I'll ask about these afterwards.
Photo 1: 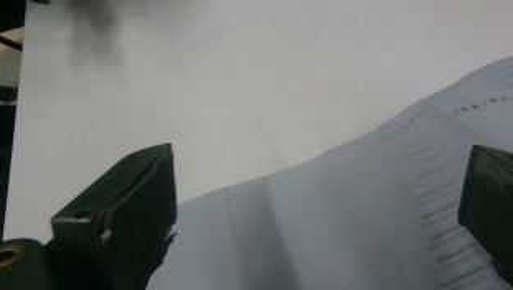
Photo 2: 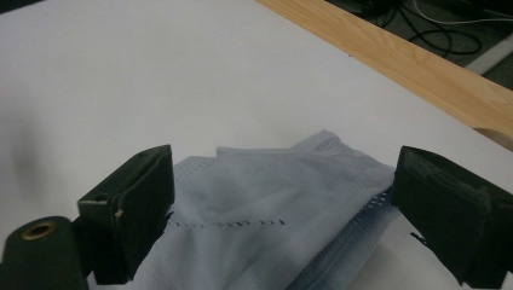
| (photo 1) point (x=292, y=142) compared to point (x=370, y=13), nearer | Point (x=292, y=142). |
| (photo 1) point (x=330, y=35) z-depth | 10 in. |
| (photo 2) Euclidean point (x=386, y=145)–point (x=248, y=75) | 6 in. |
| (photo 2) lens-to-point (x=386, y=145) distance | 9 in. |
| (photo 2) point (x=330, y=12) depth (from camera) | 15 in. |
